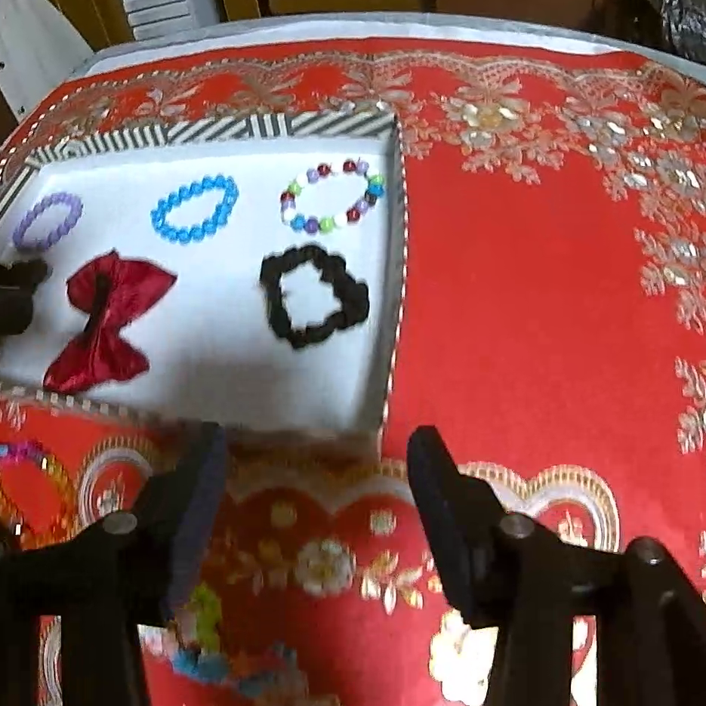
> Is it false that the red bow sits left of the photo's centre?
no
> Would pushing the black scrunchie to the right, as seen from the camera, move it toward the red bow?
no
